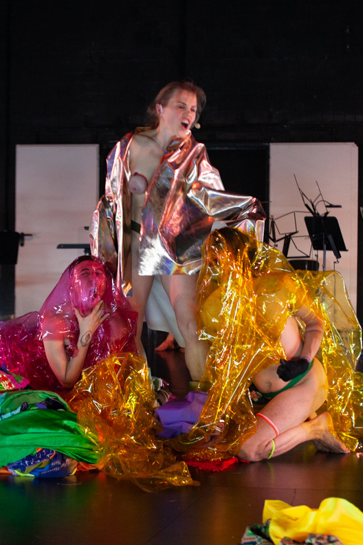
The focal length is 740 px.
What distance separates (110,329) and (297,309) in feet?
2.27

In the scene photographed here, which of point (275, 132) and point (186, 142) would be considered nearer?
point (186, 142)

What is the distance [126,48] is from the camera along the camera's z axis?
7938mm

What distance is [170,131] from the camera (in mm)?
3087

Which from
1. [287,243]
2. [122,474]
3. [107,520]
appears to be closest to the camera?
[107,520]

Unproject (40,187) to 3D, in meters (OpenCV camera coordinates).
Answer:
(-1.49, -0.90, 7.80)

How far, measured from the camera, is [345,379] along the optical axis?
2.61 m

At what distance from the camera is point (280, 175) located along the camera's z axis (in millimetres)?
7577

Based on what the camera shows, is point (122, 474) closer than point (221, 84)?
Yes

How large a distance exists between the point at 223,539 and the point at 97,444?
70 centimetres

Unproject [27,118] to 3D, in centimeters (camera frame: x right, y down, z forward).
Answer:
(-169, -168, 806)

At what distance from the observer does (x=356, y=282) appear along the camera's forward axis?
755cm

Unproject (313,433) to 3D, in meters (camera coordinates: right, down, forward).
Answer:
(0.44, 0.54, 2.49)

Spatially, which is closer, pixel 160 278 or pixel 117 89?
pixel 160 278

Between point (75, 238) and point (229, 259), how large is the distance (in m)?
5.46

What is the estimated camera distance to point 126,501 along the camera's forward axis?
1.94m

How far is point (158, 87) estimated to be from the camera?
26.0 ft

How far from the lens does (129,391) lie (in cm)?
240

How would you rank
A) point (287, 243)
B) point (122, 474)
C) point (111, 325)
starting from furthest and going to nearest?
point (287, 243) > point (111, 325) > point (122, 474)

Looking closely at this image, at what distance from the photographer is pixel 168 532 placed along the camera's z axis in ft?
5.52

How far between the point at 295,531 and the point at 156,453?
0.88 m

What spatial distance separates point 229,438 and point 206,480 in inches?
8.7

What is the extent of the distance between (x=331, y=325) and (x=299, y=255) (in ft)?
16.4
